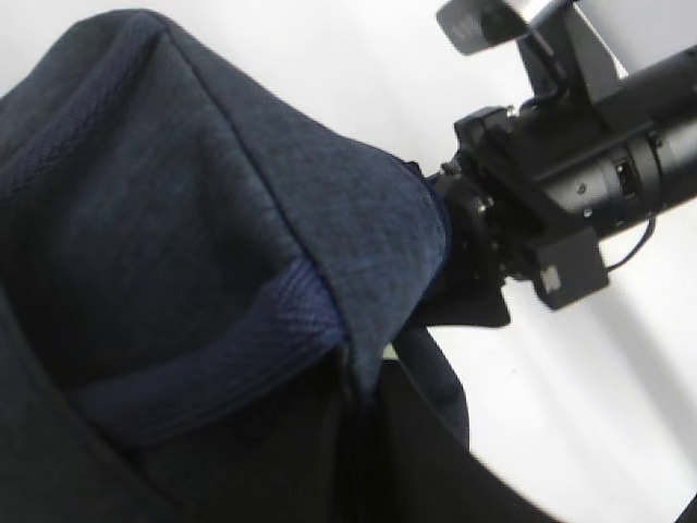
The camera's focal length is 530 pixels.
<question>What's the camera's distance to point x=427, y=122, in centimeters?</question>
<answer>47.8 cm.</answer>
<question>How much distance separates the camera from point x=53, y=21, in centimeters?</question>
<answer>37.3 cm.</answer>
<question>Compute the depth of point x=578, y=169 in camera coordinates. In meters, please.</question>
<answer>0.221 m.</answer>
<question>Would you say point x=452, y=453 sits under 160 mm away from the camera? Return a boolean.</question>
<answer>True</answer>
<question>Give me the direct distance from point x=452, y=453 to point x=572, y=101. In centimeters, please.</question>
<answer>20.0 cm.</answer>
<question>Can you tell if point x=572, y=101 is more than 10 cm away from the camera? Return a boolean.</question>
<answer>True</answer>
